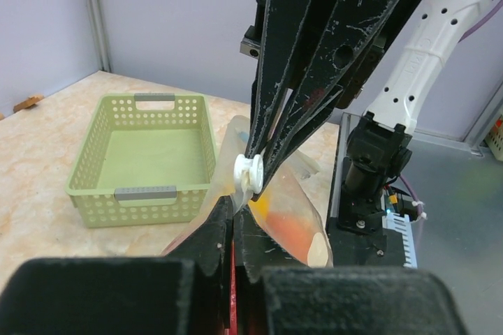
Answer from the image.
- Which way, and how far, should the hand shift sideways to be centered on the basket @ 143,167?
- 16.5 cm left.
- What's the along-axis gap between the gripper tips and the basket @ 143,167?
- 28.0 cm.
